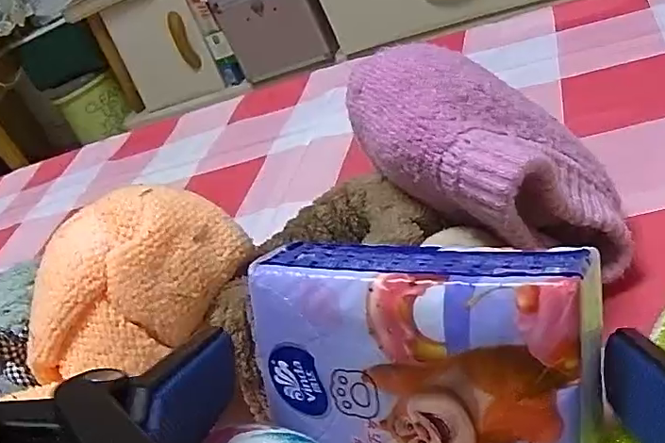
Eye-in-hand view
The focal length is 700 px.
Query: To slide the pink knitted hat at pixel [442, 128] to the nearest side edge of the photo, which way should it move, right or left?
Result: right
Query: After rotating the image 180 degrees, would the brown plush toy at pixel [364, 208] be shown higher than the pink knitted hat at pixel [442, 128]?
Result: yes
